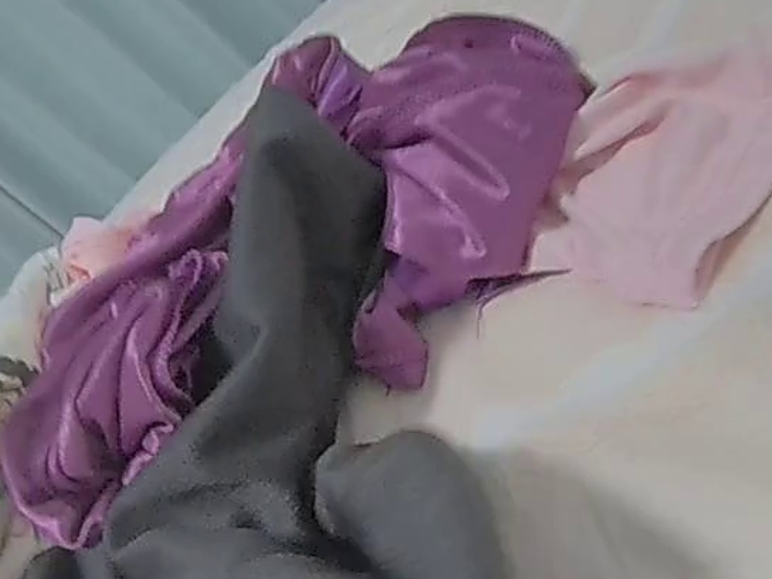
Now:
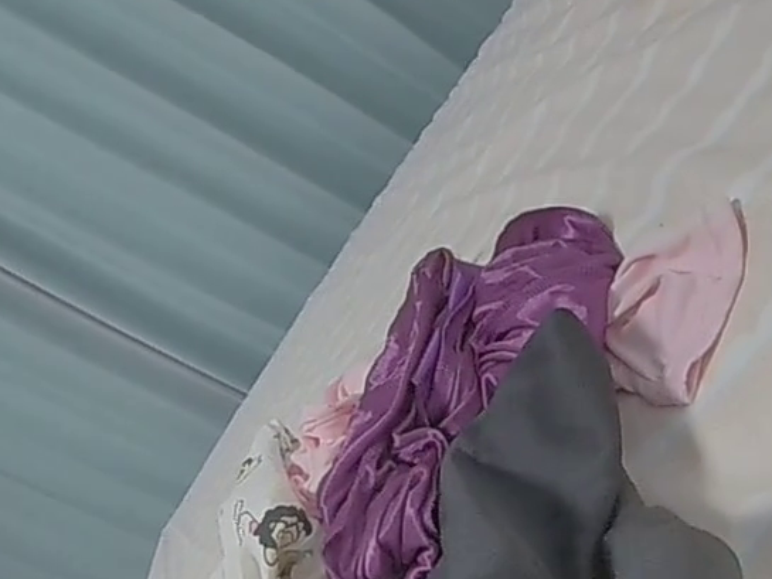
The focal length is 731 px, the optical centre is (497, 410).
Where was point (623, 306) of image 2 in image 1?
[595, 142]
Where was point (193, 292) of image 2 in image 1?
[51, 122]
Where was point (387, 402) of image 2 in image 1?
[181, 223]
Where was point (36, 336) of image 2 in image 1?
out of view
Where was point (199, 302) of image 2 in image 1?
[55, 134]
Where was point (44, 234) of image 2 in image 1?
out of view
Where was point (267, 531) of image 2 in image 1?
out of view
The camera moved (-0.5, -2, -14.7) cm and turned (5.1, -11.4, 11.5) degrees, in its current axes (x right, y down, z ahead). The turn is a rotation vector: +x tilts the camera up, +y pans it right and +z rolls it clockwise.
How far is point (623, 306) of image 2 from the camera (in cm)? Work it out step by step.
In image 1: (595, 142)
Lens distortion: too large to triangulate
Estimated depth ≈ 35.9 cm
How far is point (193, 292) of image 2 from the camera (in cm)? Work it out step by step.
In image 1: (51, 122)
Lens distortion: too large to triangulate
Estimated depth ≈ 171.0 cm
